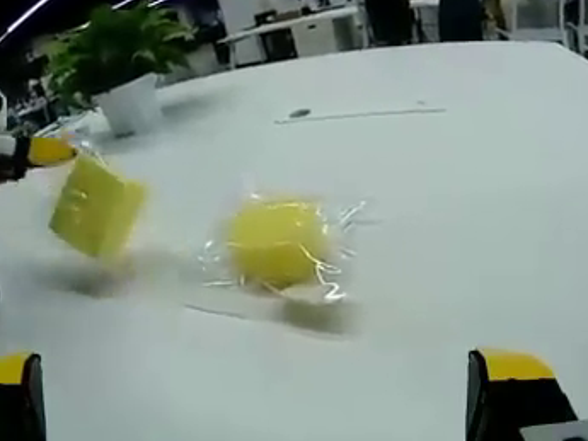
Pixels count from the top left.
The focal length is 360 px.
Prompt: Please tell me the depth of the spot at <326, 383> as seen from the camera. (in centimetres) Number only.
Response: 20.3

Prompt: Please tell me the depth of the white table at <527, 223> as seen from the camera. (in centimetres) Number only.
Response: 26.9

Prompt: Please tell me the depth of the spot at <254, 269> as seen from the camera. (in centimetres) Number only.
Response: 27.8

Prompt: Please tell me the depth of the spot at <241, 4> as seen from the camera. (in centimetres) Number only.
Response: 453.4

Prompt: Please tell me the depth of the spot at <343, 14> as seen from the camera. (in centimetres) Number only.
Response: 271.1

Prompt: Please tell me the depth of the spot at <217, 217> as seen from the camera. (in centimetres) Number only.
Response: 39.0

